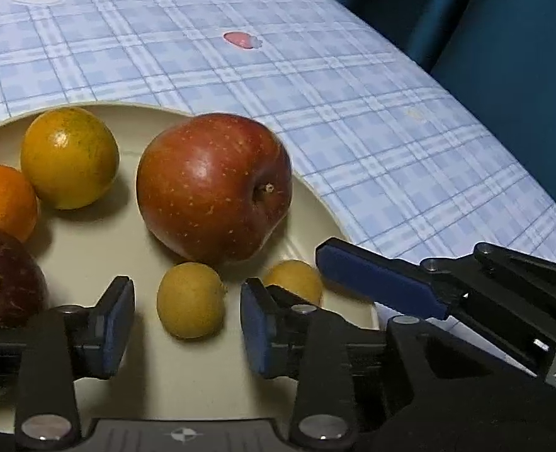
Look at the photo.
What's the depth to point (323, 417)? Somewhere near 6.8 centimetres.
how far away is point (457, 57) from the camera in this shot It's about 46.0 centimetres away.
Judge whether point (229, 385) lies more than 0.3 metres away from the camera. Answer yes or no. No
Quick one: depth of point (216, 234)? Somewhere near 16.5 centimetres.
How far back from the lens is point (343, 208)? Point (343, 208) sits about 26.1 centimetres away.
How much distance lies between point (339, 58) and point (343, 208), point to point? About 16.7 centimetres.
